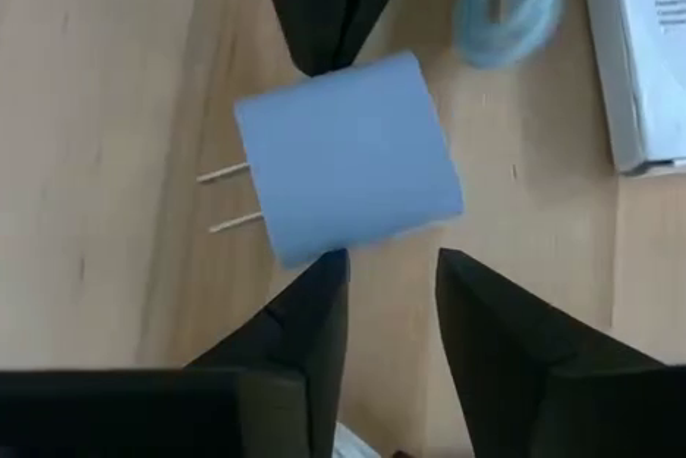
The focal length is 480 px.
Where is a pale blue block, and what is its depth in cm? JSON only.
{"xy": [355, 178], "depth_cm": 9.7}
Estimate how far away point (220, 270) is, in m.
0.122
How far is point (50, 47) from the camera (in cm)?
13.4
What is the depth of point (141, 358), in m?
0.118
